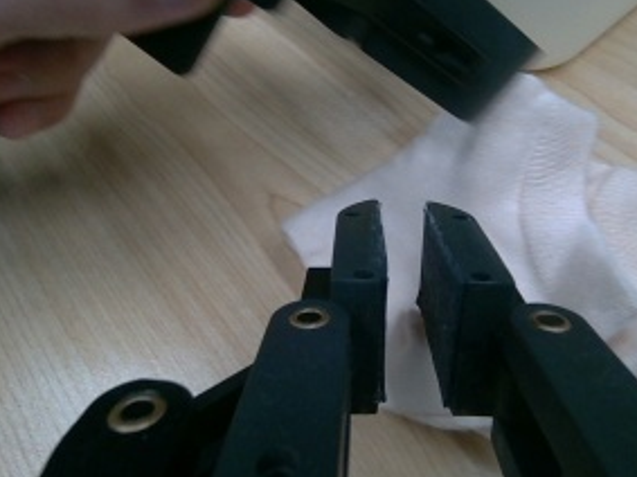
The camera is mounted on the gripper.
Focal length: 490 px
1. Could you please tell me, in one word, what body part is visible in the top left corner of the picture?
Hand
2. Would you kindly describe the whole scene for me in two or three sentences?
A black two-jawed gripper points towards a crumpled white cloth item lying on a light wood-grain surface. At the upper left, part of a hand is visible beside a blurry black object that extends across the top. A smooth, cream-coloured object with a rounded edge sits in the upper right corner.
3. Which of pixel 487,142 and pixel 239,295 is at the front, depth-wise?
pixel 487,142
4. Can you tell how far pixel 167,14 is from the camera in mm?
112
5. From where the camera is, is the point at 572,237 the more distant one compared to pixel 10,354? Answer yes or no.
No.
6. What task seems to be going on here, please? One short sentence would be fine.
A gripper seems to be reaching down to handle a piece of white fabric.
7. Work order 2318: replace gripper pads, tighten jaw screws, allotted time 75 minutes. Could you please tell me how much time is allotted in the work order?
75 minutes
